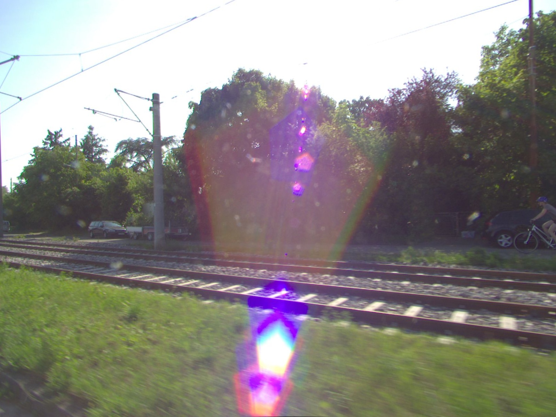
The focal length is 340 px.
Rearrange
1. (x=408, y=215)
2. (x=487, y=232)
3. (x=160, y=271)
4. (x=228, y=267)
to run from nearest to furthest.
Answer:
(x=160, y=271), (x=228, y=267), (x=487, y=232), (x=408, y=215)

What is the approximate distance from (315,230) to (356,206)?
10.3ft

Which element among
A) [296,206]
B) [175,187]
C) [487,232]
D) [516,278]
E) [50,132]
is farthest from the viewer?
[50,132]

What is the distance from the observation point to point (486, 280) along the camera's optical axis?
21.9 feet

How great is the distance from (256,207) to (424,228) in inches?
379

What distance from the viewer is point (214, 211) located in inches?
916

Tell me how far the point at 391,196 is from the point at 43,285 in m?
15.5

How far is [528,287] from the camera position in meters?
6.31

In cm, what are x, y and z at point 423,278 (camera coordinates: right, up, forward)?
(318, -147, 732)

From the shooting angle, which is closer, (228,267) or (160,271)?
(160,271)

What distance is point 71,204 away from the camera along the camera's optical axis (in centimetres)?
4078

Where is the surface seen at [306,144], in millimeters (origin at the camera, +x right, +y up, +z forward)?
(1644, 3514, 19383)

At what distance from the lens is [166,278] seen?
8.66 metres

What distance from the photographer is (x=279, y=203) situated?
20.7 metres

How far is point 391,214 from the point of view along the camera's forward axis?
57.3 feet

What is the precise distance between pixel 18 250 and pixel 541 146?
25.6 meters

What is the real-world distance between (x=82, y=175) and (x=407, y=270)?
1654 inches

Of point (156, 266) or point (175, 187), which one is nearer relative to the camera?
point (156, 266)

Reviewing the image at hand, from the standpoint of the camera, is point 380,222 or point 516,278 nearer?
point 516,278

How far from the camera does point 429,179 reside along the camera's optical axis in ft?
52.1

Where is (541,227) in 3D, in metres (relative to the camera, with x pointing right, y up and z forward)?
(8.64, -0.61, 10.95)

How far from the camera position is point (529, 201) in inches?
620

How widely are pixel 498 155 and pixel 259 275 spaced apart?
1255cm
